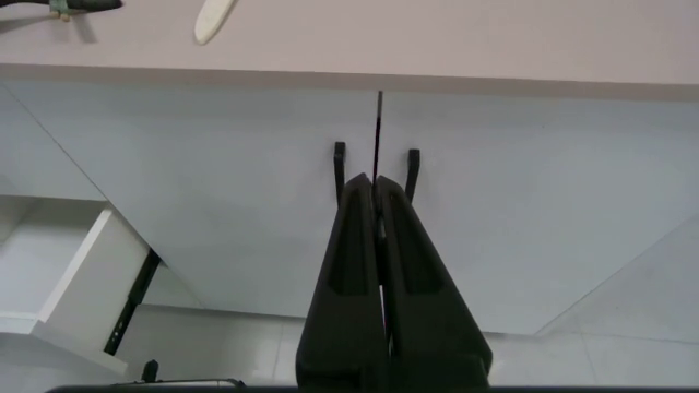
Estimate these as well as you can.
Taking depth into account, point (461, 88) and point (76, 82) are 347 millimetres apart.
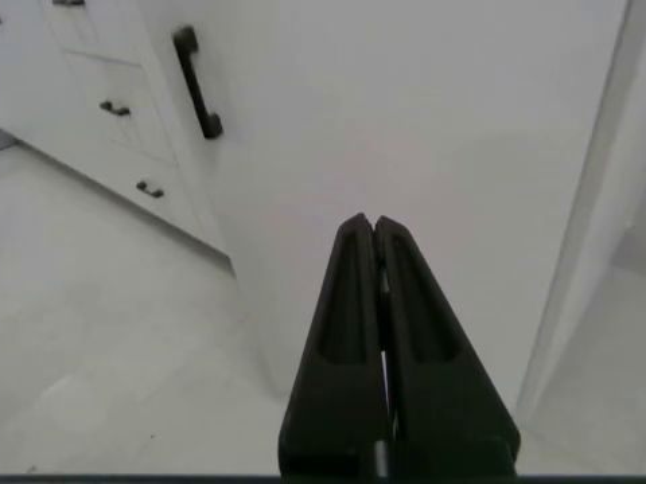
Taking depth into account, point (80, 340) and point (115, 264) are 276 millimetres apart.
